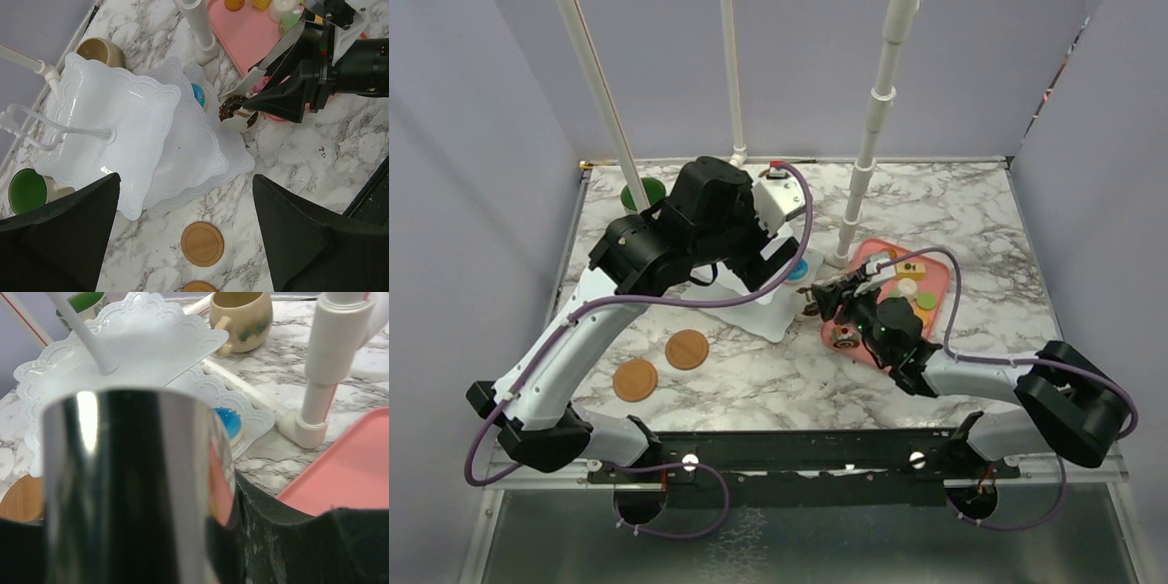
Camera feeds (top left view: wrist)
Give me the side offset to the white three-tier stand located at (116, 110), measured from the fingertips. (in meters) Use a full sentence. -> To line the gripper up with the white three-tier stand located at (116, 110), it needs to move 0.084 m to the left.
Is the chocolate donut located at (232, 110) left or right of the gripper, and by how much (meters)? Use a full sentence. -> In the left-right direction, the chocolate donut located at (232, 110) is displaced from the claw by 0.067 m to the right.
Along the tool's pointing axis, how far past the tip is the white three-tier stand located at (116, 110) (meters)? Use a full sentence. -> The forward distance from the fingertips along the gripper's axis to the white three-tier stand located at (116, 110) is 0.124 m.
